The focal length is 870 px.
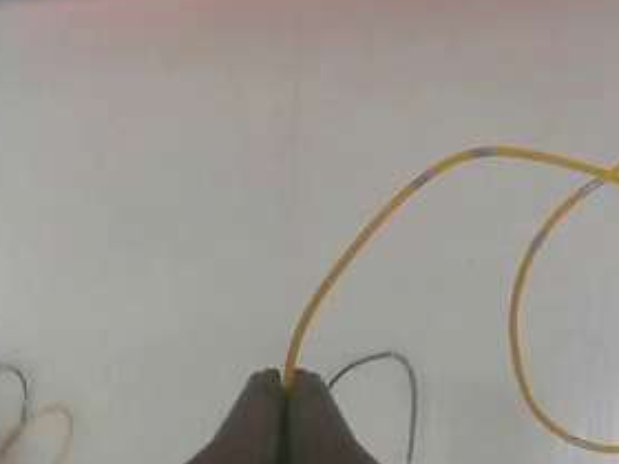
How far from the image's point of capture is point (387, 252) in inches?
15.84

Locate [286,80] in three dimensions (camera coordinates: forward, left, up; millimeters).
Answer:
(433, 11, 75)

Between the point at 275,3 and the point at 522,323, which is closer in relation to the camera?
the point at 522,323

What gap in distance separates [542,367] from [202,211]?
17.8 cm

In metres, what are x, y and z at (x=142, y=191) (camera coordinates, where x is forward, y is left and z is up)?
(0.435, 0.084, 0.021)

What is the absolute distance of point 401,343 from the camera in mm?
391

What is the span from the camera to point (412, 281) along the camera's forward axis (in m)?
0.397

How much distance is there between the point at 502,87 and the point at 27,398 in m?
0.277

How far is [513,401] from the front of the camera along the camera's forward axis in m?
0.375

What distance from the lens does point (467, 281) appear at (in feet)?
1.285

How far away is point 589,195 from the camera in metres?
0.390

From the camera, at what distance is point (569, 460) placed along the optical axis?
0.364m

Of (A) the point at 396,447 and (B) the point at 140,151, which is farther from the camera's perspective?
(B) the point at 140,151

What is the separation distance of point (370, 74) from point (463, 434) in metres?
0.177

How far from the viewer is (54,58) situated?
464mm

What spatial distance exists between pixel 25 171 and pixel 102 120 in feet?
0.163

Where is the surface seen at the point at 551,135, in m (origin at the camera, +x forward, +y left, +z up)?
(0.399, -0.111, 0.044)

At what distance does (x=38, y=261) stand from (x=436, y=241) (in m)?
0.202

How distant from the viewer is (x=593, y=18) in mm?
408

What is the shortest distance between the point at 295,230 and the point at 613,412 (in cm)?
16.5
